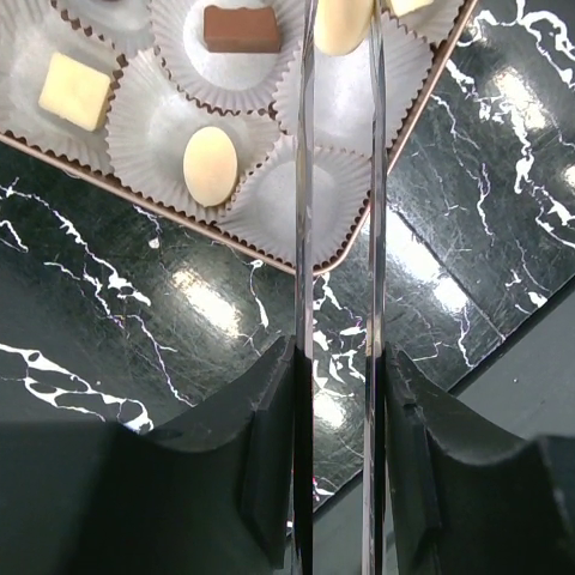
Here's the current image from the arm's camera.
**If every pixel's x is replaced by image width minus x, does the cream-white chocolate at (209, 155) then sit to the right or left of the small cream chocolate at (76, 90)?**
left

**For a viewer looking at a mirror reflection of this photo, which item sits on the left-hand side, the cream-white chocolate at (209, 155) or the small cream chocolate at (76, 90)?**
the cream-white chocolate

